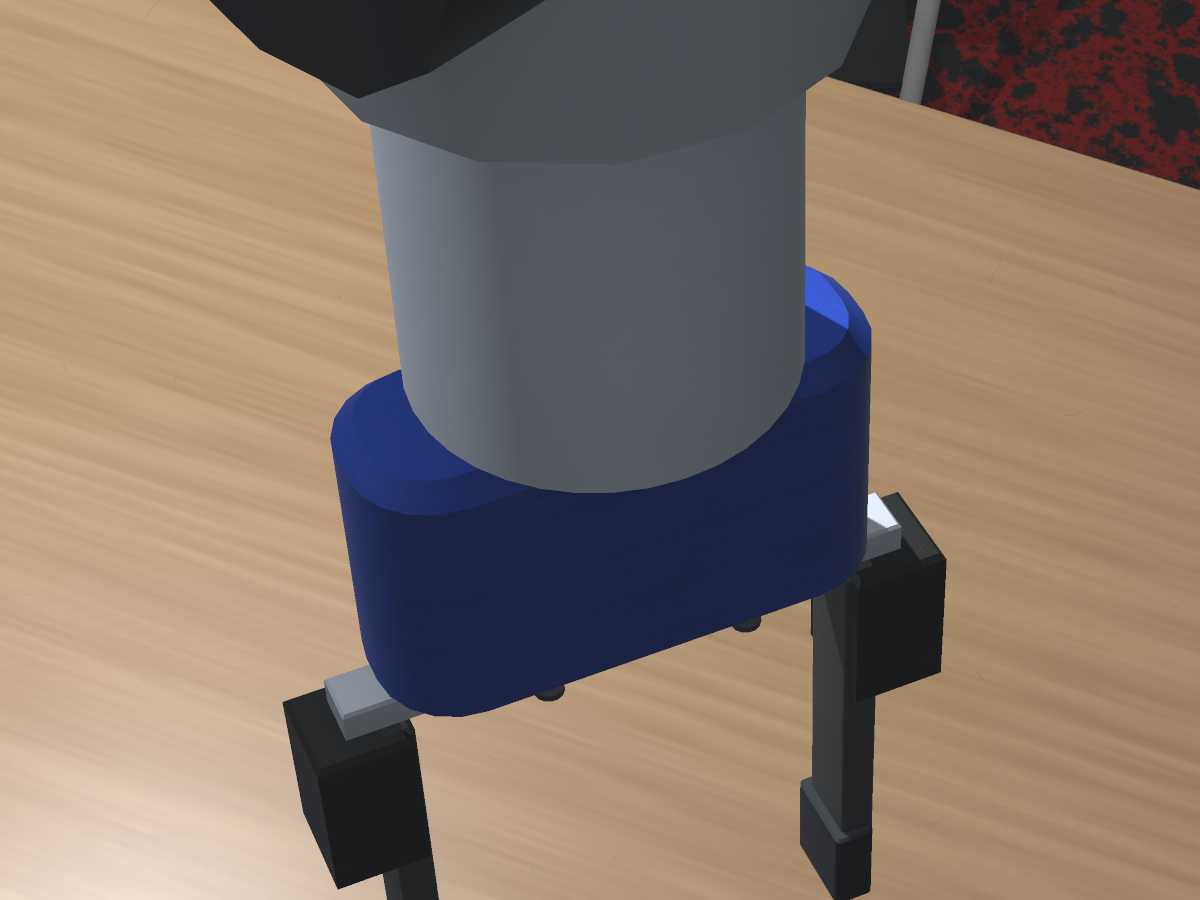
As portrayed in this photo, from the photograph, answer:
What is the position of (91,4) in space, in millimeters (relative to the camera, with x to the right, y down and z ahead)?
(-176, -154, 989)

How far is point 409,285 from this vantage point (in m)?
0.394

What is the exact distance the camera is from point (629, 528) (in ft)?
1.399

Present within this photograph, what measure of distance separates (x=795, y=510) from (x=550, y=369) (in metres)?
0.067

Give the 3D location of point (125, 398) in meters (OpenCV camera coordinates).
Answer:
(-0.150, -0.016, 0.904)

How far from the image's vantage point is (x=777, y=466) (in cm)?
43.1

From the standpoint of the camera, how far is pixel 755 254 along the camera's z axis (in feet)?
1.262

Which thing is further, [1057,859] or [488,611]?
[1057,859]

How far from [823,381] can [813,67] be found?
0.077 metres

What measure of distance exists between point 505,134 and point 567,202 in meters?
0.020

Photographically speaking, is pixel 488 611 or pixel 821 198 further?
pixel 821 198

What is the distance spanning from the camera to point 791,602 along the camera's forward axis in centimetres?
45.3

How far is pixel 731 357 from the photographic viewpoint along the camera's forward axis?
1.289 feet

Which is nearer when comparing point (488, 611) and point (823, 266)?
point (488, 611)

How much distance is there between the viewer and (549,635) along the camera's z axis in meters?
0.435

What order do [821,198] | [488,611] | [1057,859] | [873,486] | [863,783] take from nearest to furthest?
[488,611] < [863,783] < [1057,859] < [873,486] < [821,198]

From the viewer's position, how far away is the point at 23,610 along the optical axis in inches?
33.97

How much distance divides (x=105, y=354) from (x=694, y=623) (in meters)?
0.500

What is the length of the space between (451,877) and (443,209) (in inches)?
18.60

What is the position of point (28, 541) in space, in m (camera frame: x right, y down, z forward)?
(-0.175, 0.028, 0.876)

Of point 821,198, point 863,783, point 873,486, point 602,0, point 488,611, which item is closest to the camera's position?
point 602,0

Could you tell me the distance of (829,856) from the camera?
1.714 feet

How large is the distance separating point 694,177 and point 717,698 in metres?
0.499
